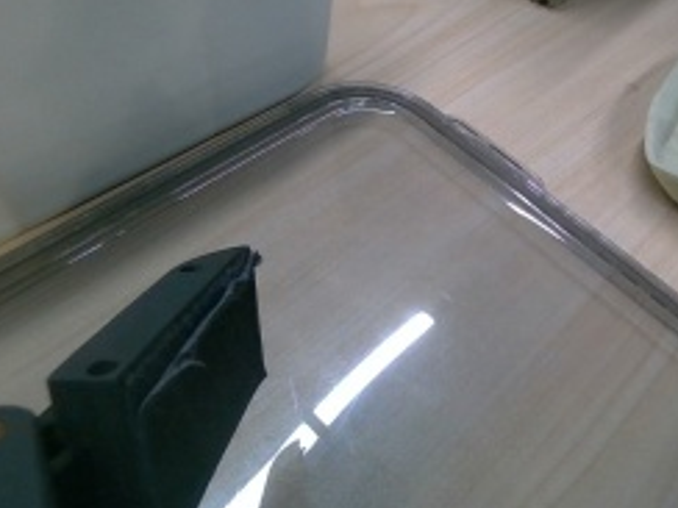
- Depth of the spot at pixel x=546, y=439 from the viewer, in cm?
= 14.4
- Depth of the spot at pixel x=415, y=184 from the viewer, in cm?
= 18.6
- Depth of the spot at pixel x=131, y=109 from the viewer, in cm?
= 16.1
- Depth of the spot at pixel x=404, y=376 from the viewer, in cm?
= 15.2
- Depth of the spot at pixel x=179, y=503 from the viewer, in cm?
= 7.4
